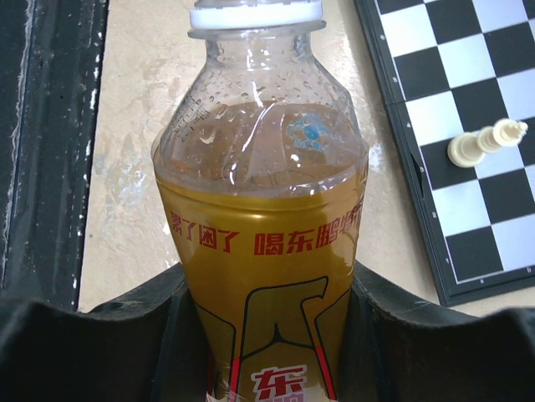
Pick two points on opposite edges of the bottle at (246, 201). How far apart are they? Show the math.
True size ≈ 4.8 cm
Opposite edges: (162, 201), (362, 201)
Size in pixels = 362 - 162 = 200 px
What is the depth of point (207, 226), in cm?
7.1
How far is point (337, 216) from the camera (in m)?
0.072
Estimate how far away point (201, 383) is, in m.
0.097
